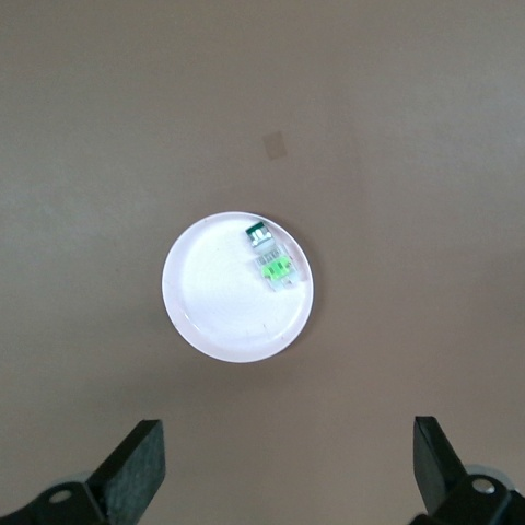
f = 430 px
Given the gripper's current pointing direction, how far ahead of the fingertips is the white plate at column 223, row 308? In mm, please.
It's 369 mm.
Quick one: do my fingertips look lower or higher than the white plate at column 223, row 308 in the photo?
In the photo, the fingertips appear lower than the white plate at column 223, row 308.
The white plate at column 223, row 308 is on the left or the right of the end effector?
Hmm, left.
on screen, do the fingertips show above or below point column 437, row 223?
The fingertips appear below point column 437, row 223 in the image.
